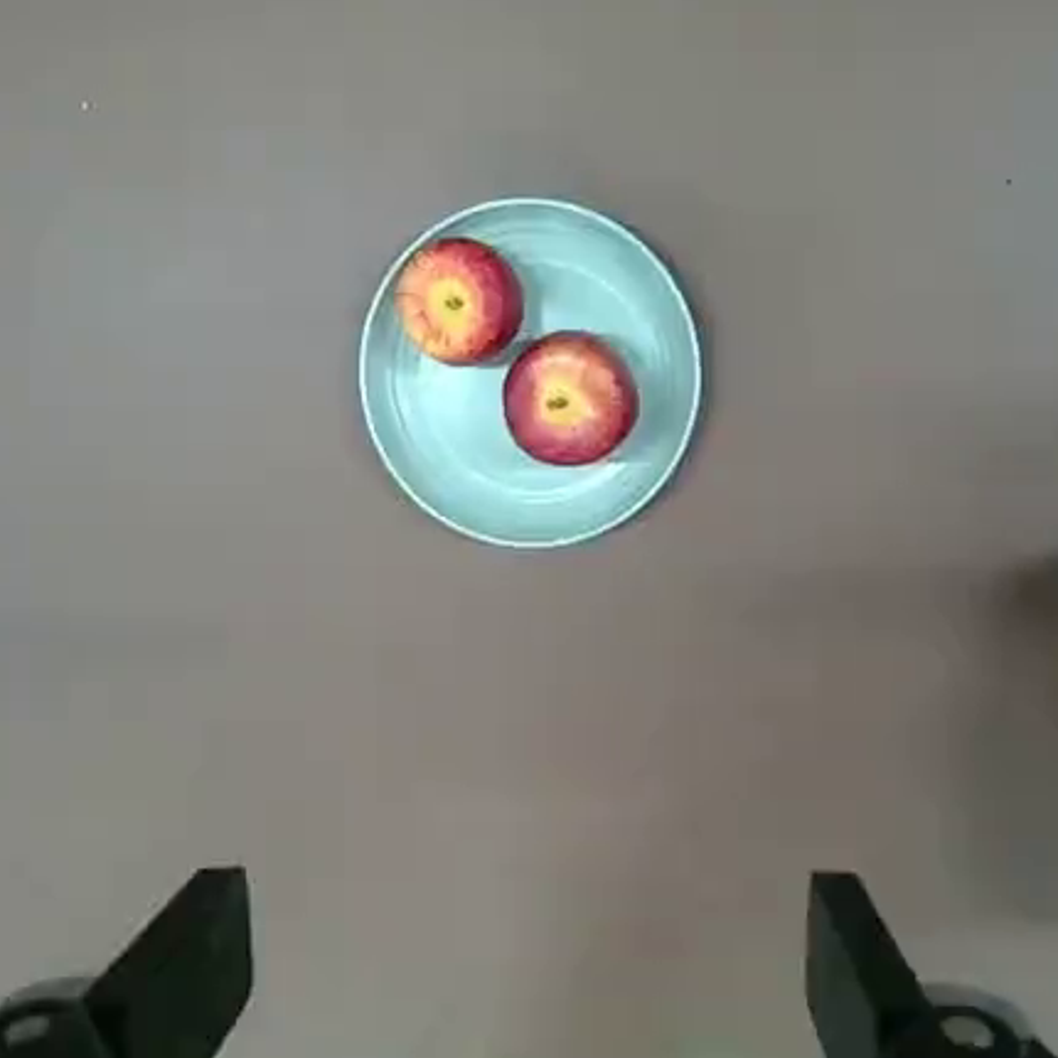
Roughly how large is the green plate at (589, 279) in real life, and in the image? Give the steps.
Physical size ≈ 20.0 cm
Opposite edges: (530, 200), (530, 547)
Size in the image = 547 - 200 = 347 px
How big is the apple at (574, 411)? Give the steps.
Physical size ≈ 7.1 cm
Opposite edges: (539, 340), (598, 458)
Size in the image = sqrt((598 - 539)^2 + (458 - 340)^2) = 132 px
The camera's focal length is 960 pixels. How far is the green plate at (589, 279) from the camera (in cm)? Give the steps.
Depth = focal length * physical size / size in the image = 960 * 20.0 / 347 = 55.3 cm
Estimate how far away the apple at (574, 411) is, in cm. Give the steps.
Depth = focal length * physical size / size in the image = 960 * 7.1 / 132 = 51.6 cm
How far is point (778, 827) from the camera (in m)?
0.630
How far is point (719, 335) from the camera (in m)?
0.563
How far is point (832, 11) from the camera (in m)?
0.517
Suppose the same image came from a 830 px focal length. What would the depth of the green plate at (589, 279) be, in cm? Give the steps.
Depth = focal length * physical size / size in the image = 830 * 20.0 / 347 = 47.8 cm
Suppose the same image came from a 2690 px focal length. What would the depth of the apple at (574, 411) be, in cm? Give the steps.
Depth = focal length * physical size / size in the image = 2690 * 7.1 / 132 = 144.7 cm
